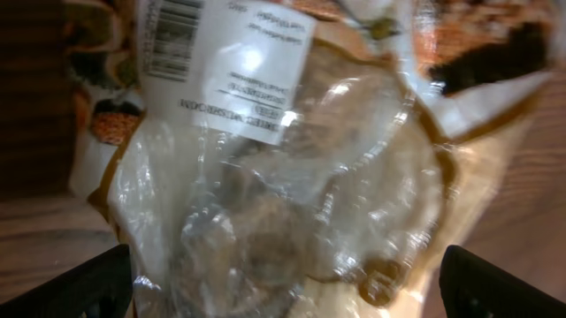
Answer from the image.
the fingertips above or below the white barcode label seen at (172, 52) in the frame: Below.
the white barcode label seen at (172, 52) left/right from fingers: 3.7 centimeters to the left.
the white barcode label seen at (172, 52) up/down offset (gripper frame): 6.2 centimeters up.
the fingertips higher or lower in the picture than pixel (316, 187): Lower.
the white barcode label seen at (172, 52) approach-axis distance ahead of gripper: 3.2 centimeters.
